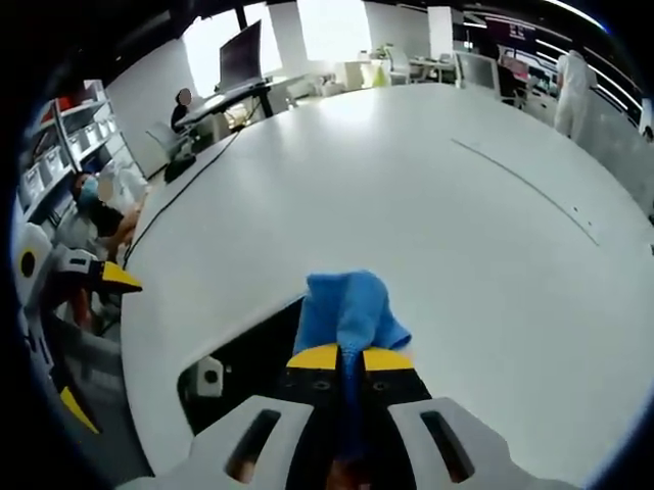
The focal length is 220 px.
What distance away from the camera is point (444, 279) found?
0.155 m

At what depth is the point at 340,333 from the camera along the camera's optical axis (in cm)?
10.7

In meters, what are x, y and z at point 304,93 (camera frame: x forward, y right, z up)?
(3.796, -0.833, 3.461)

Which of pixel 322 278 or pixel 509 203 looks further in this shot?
pixel 509 203

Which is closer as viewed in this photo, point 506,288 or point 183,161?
point 506,288

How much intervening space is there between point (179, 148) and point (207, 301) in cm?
250.0

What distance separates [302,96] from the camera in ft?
12.600

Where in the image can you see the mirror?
(239, 362)

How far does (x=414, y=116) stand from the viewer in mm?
376

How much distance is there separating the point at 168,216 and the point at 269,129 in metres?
0.309

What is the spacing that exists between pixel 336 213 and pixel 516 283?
183mm

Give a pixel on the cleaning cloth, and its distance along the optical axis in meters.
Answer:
[349, 311], 0.113 meters

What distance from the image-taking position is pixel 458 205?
0.657ft

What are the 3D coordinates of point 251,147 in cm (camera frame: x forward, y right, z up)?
(37.9, -18.4, 21.0)

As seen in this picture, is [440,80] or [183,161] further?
[440,80]

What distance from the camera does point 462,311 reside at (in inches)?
5.36

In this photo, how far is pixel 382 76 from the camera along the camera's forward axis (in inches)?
107.65

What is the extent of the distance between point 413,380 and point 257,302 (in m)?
0.136

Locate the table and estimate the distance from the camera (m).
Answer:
(460, 204), 0.201 m

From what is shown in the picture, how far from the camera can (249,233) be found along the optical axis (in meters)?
0.216
